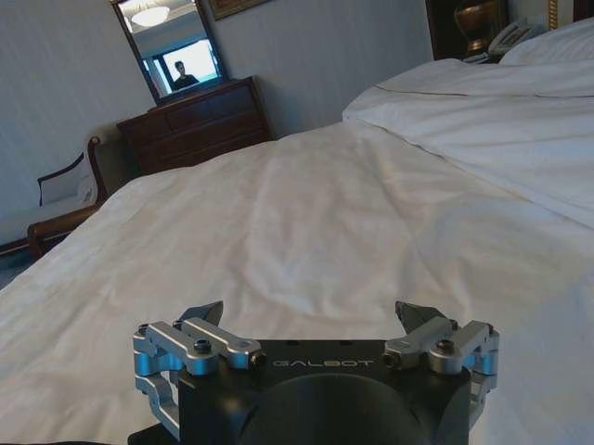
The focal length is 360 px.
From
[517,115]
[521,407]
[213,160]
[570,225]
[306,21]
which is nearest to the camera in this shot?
[521,407]

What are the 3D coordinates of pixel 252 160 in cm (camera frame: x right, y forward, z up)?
(-13.5, 122.3, 21.8)

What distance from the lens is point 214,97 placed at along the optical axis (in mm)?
2841

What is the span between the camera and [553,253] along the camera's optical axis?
0.394 m

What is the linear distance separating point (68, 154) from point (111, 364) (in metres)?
3.670

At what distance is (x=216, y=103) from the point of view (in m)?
2.858

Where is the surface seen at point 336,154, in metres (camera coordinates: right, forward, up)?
(0.111, 0.941, 0.184)

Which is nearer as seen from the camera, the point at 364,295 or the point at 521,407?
the point at 521,407

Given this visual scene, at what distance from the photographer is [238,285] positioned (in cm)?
53.8

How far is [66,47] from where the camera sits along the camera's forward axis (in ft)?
10.161

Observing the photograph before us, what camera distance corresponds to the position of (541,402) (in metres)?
0.254

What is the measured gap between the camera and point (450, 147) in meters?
0.654

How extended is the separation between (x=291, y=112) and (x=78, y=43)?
1922mm

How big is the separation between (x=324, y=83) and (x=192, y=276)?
10.040ft

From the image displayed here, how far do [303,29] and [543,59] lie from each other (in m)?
2.334

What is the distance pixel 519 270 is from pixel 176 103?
2911 millimetres

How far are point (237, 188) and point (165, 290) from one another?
1.417 ft

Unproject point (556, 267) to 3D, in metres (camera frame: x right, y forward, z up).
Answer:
(0.271, 0.372, -0.043)

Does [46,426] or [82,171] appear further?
[82,171]

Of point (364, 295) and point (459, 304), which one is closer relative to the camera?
point (459, 304)

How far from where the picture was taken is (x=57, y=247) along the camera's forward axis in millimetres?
1046

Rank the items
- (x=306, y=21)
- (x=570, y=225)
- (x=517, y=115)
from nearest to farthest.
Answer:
(x=570, y=225) < (x=517, y=115) < (x=306, y=21)

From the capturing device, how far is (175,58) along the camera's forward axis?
314.3 centimetres
